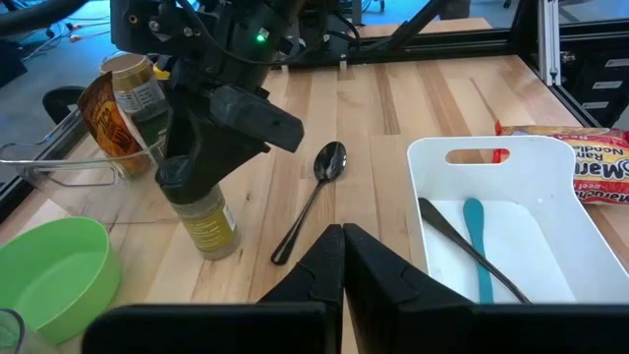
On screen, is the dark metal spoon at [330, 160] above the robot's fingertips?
Yes.

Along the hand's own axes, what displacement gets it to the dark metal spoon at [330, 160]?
Right 0.6 cm, down 5.3 cm, forward 27.0 cm.

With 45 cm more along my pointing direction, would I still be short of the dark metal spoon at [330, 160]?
No.

